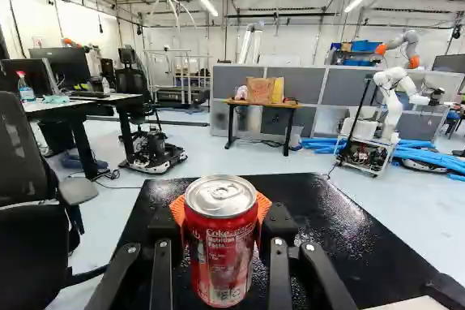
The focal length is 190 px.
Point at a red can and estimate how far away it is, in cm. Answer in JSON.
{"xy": [219, 200], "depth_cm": 14.4}
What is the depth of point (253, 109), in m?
3.30
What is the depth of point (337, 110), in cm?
294.3
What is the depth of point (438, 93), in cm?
192.8
